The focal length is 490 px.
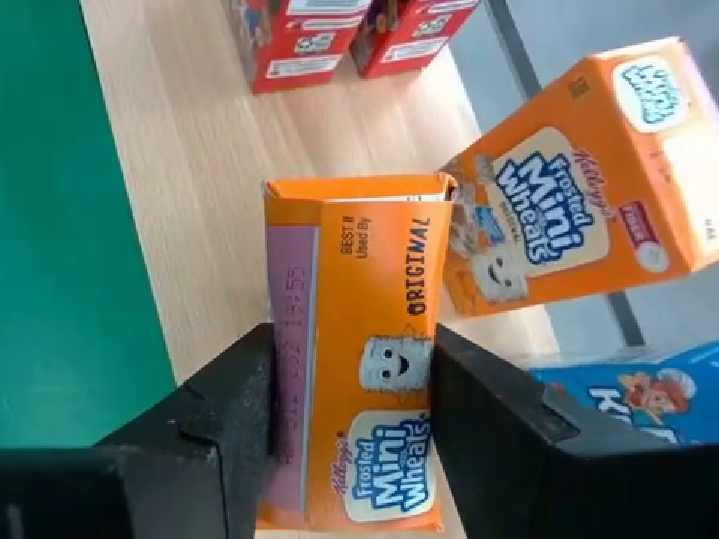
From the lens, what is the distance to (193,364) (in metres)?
0.206

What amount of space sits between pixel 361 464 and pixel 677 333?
1782 millimetres

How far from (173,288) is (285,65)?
11.5 centimetres

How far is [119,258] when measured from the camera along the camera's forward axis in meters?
0.337

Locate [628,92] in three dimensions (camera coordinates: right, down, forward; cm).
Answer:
(8.0, -5.3, 15.3)

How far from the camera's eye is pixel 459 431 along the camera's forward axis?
0.290 feet

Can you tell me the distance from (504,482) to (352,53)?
244mm

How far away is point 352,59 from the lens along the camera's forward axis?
0.267 meters

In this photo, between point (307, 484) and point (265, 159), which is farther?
point (265, 159)

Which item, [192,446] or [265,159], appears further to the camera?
[265,159]

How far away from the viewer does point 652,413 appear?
0.542ft

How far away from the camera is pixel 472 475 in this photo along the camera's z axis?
84 millimetres

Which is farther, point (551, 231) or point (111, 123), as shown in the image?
point (111, 123)

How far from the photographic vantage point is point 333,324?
89mm

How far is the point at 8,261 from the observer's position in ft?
1.019

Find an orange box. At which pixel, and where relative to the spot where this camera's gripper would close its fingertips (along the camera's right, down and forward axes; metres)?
[364, 373], offset (0.001, 0.001, -0.019)

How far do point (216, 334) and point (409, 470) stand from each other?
0.450 ft

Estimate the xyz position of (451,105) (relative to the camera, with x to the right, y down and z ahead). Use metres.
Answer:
(0.052, -0.094, 0.284)
